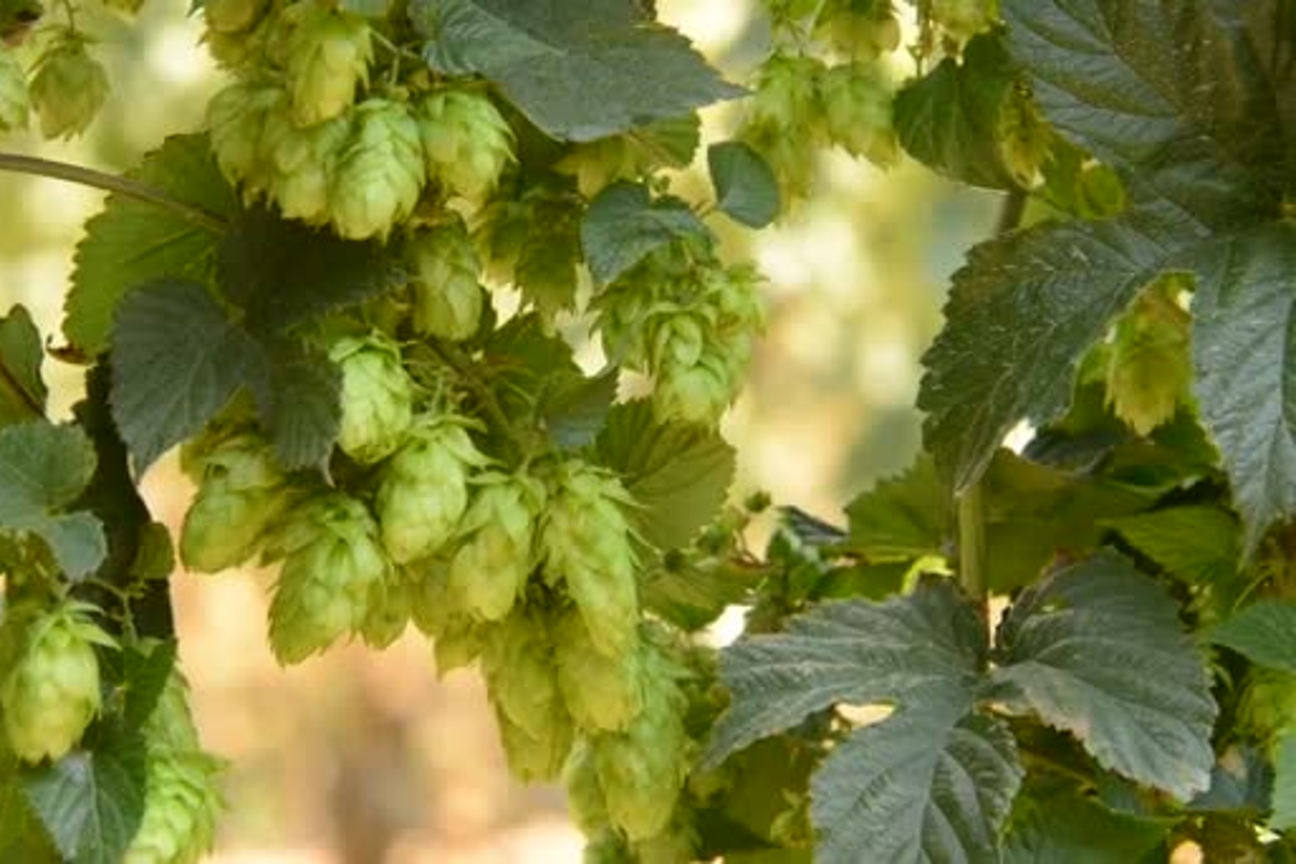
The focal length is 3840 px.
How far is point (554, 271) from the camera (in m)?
0.96
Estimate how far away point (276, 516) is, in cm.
91.3
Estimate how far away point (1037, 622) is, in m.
0.97
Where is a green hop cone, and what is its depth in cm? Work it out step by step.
Pixel: (594, 554)
Endpoints: (572, 461), (617, 655)
Span in pixels = √((617 - 572)² + (655 - 461)²) = 199 px
Actual span ≈ 4.7 cm
Depth = focal length × actual span / span in pixels = 3840 × 4.7 / 199 = 90.7 cm
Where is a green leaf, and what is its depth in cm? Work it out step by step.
Pixel: (1024, 332)
Endpoints: (930, 450), (1117, 221)
Span in pixels = √((1117 - 930)² + (450 - 221)²) = 296 px
Actual span ≈ 7.2 cm
Depth = focal length × actual span / span in pixels = 3840 × 7.2 / 296 = 93.4 cm
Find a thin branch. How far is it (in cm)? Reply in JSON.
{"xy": [64, 175], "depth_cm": 94.6}
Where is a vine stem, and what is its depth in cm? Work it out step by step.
Pixel: (976, 493)
Endpoints: (986, 630), (1016, 190)
Span in pixels = √((1016 - 986)² + (630 - 190)²) = 441 px
Actual span ≈ 11.9 cm
Depth = focal length × actual span / span in pixels = 3840 × 11.9 / 441 = 103.6 cm
